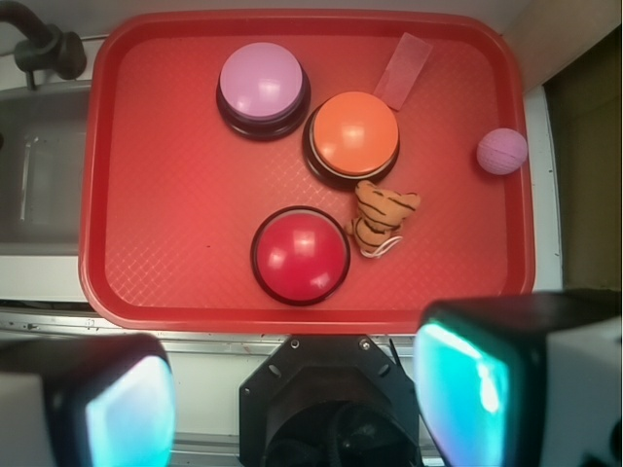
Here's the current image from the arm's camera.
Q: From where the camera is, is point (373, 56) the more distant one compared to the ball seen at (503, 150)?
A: Yes
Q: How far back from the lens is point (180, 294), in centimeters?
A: I'd say 29.5 centimeters.
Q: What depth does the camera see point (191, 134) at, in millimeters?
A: About 308 millimeters.
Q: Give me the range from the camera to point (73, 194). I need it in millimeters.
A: It's 304 millimeters away.
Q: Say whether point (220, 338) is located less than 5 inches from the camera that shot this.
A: No
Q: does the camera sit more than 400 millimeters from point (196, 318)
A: No
